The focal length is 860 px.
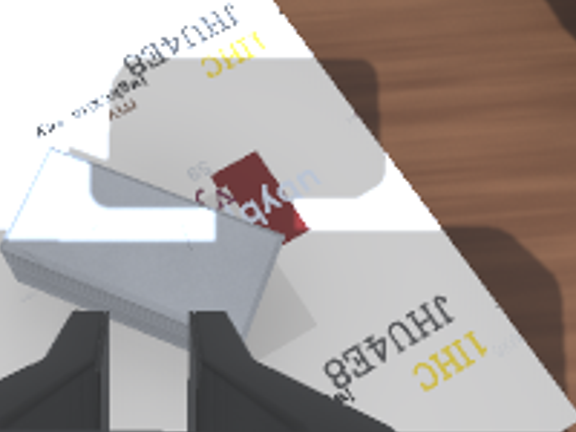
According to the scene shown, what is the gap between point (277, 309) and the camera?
0.686ft

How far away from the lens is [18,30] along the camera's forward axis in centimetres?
22.5

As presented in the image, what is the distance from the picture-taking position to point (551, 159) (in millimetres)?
245

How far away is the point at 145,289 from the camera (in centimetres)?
17.6

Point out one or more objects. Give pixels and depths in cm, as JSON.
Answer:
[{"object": "block", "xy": [136, 249], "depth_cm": 17.9}, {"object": "book", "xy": [133, 84], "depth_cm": 22.4}]
